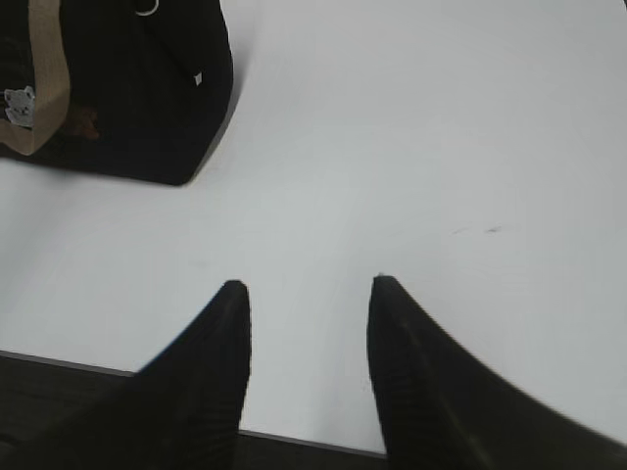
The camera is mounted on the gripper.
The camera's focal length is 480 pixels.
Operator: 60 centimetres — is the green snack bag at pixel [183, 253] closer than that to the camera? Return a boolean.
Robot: Green snack bag not found
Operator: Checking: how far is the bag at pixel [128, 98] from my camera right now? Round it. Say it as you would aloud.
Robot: Thirty-five centimetres
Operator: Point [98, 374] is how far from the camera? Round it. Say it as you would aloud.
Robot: Thirty-one centimetres
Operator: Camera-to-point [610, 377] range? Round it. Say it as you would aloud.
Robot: Thirty centimetres
